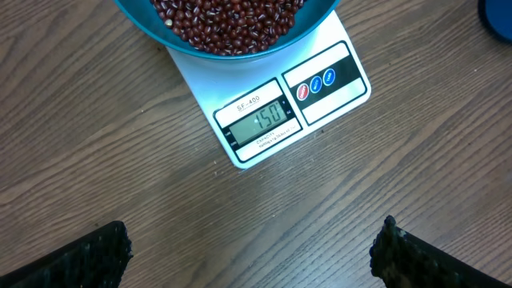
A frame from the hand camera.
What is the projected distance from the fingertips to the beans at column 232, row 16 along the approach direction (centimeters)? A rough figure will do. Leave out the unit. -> 15
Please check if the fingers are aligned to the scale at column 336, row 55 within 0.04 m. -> nope
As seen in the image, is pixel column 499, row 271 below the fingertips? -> yep
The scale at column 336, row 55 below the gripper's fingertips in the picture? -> nope
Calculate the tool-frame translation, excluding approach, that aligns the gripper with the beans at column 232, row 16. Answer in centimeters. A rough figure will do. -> left by 2 and up by 7
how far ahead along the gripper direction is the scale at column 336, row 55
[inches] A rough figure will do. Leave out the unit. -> 7
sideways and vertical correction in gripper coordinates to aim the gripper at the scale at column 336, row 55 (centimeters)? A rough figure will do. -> right by 7 and up by 4
